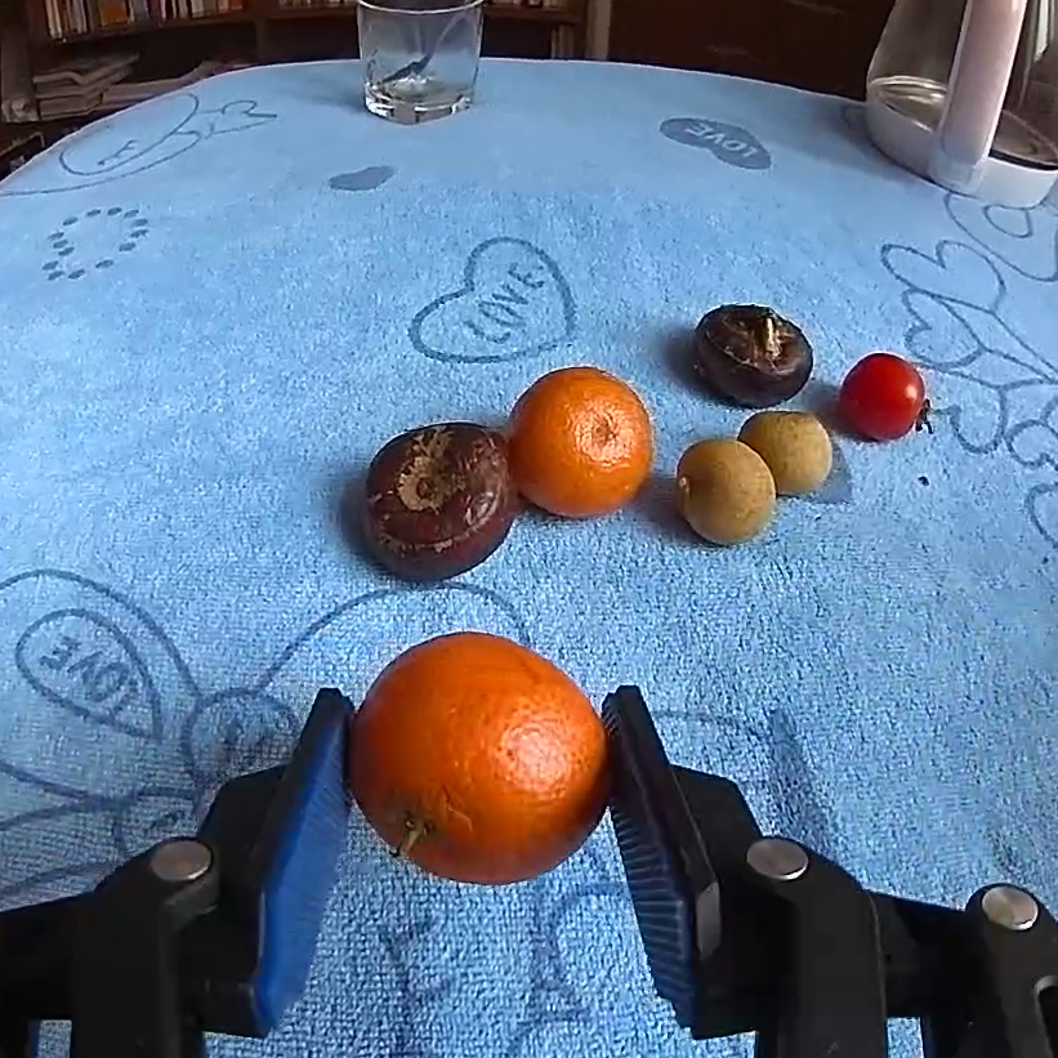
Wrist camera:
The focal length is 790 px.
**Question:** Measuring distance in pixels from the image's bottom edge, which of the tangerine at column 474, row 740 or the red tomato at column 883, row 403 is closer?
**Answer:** the tangerine

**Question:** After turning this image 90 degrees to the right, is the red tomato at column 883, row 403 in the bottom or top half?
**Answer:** bottom

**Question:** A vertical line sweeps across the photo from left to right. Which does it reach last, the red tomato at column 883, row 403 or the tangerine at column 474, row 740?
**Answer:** the red tomato

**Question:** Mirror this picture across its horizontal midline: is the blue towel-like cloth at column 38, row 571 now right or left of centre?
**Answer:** left

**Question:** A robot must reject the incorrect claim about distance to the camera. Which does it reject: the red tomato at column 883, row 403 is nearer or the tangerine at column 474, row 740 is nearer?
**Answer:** the red tomato is nearer

